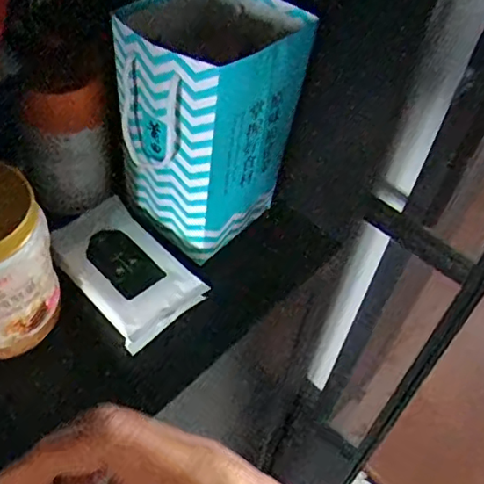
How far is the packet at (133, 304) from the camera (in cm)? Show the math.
Opposite edges: (81, 214), (171, 324)
Actual size: about 13.4 cm
Size in the image = sqrt((171 - 81)^2 + (324 - 214)^2) = 142 px
Focal length: about 600 px
Distance = focal length * actual size / size in the image = 600 * 13.4 / 142 = 56.6 cm
